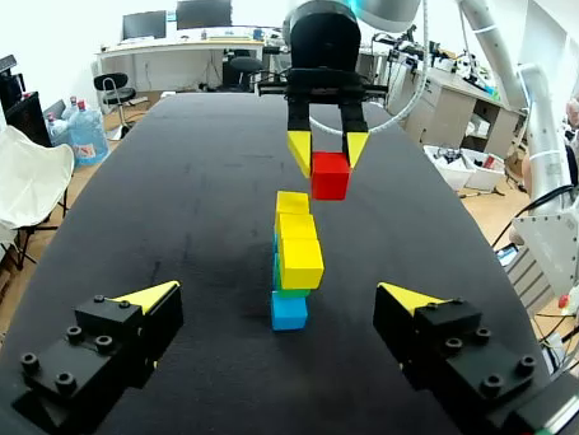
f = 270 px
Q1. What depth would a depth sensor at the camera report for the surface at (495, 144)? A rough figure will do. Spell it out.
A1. one hundred eighty-seven centimetres

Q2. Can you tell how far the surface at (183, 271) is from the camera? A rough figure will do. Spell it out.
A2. twenty-nine centimetres

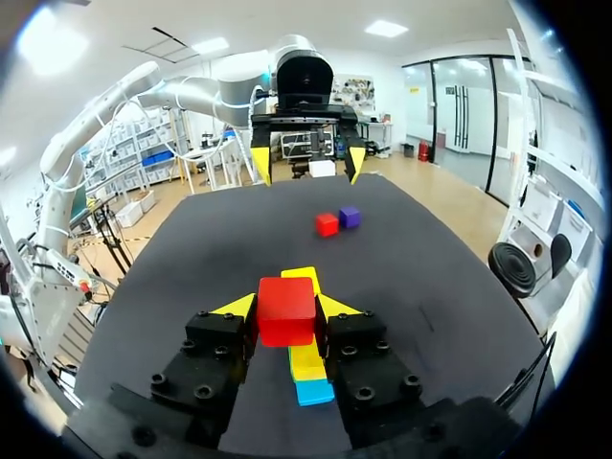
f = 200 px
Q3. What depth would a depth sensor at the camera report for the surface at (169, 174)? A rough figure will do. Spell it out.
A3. three hundred sixty-three centimetres

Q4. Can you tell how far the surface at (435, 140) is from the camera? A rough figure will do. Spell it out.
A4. three hundred thirty-eight centimetres

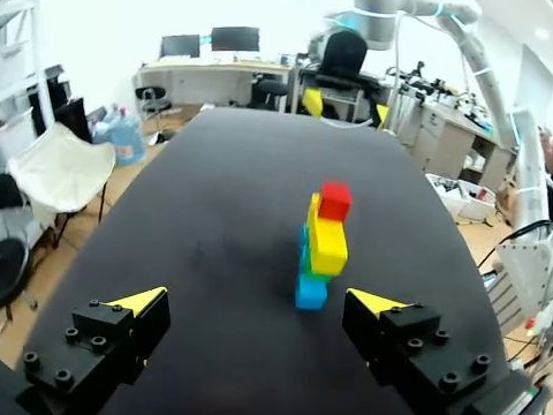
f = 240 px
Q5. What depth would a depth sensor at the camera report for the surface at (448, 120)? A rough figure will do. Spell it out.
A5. one hundred fifty-two centimetres

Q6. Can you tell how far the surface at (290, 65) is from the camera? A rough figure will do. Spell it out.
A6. two hundred thirty centimetres

